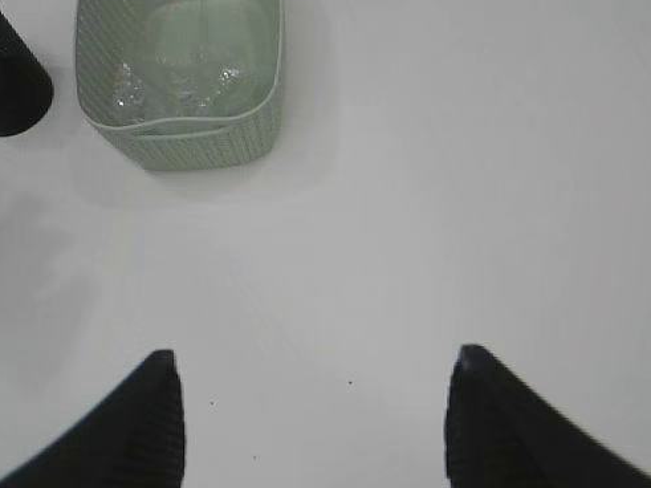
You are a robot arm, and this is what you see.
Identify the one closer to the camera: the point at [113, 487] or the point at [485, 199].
the point at [113, 487]

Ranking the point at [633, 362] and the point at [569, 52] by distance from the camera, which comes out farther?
the point at [569, 52]

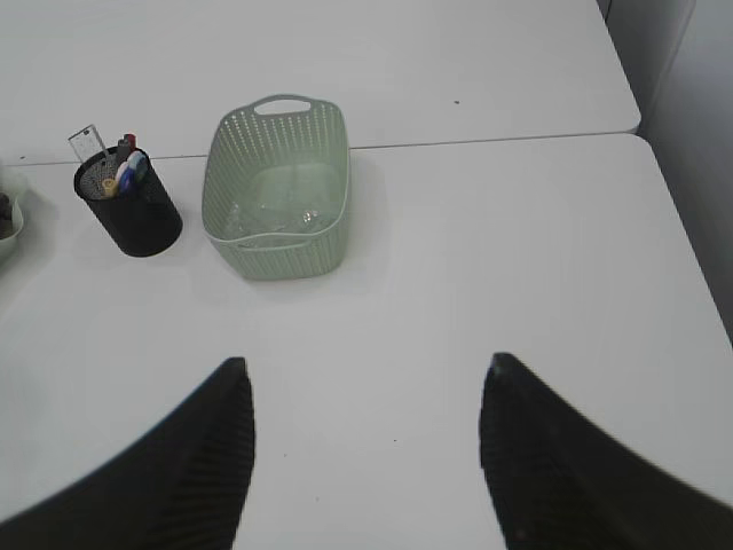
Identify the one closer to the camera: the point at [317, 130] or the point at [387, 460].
the point at [387, 460]

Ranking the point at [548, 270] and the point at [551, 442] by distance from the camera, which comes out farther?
the point at [548, 270]

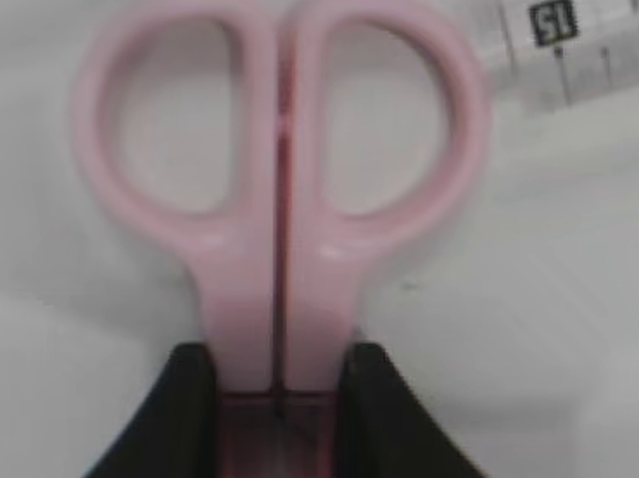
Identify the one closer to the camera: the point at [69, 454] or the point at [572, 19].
the point at [572, 19]

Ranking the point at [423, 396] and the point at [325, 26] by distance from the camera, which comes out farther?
the point at [423, 396]

